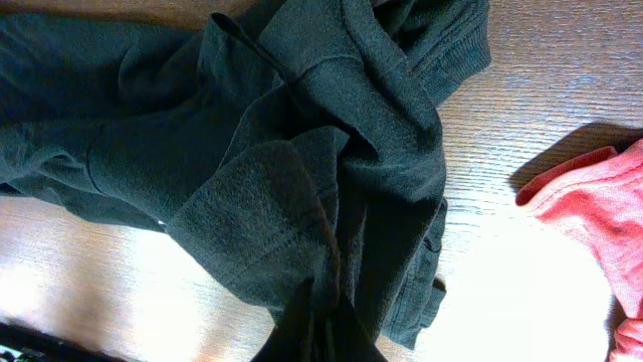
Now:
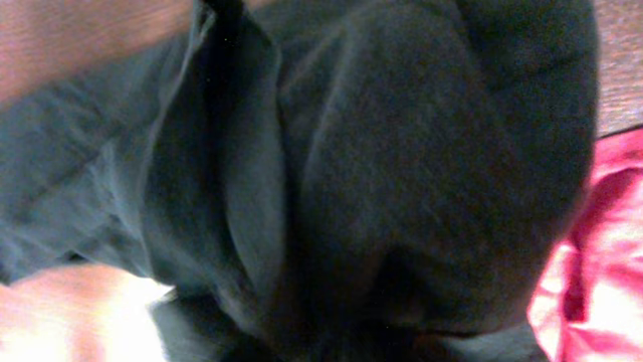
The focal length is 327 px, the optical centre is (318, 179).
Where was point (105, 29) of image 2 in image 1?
out of view
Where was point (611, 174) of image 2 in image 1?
out of view
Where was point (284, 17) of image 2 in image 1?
out of view
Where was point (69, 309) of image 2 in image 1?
[71, 237]
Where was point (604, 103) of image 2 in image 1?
out of view
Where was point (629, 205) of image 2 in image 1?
out of view
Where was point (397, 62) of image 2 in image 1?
out of view
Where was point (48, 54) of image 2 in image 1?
out of view
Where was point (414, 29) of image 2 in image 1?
out of view
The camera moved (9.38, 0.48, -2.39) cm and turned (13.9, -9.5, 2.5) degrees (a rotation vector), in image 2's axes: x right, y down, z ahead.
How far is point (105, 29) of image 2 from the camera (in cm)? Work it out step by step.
Match in image 1: out of view, so can't triangulate
Depth ~ 22.9 cm
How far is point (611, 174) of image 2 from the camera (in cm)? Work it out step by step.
Match in image 1: out of view, so can't triangulate
Depth ~ 12.9 cm
